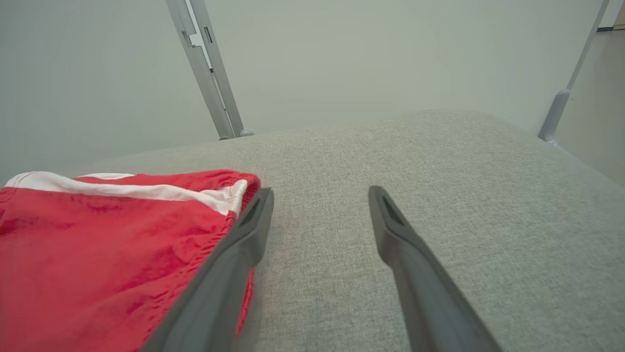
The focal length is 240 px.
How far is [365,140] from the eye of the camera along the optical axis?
1.019 feet

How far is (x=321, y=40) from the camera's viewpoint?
1.872 ft

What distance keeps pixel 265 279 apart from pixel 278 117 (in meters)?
0.566

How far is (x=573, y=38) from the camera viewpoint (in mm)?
590

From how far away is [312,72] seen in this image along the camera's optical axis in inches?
24.05

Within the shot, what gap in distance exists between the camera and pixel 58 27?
496 millimetres

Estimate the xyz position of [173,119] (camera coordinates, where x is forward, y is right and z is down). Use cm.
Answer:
(64.3, -37.5, -15.0)

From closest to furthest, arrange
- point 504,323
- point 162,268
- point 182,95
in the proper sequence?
1. point 504,323
2. point 162,268
3. point 182,95

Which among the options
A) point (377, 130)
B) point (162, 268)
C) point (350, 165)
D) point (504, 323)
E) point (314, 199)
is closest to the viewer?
point (504, 323)

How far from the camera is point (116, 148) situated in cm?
67.6

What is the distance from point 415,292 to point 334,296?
97mm

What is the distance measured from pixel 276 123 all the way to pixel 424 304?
0.663 meters

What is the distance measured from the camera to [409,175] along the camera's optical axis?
0.773ft

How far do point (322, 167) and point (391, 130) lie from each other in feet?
0.421

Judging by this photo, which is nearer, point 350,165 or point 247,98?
point 350,165

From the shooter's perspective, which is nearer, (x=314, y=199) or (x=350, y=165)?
(x=314, y=199)

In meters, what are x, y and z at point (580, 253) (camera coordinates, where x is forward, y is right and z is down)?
(0.152, 0.178, 0.052)

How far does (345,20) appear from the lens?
0.549 meters

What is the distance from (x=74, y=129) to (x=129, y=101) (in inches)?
7.55

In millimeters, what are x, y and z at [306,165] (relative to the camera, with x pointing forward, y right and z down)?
(271, -7, -11)

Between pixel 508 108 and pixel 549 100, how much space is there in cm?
12.6

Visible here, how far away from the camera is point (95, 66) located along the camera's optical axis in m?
0.550

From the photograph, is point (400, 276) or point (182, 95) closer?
point (400, 276)
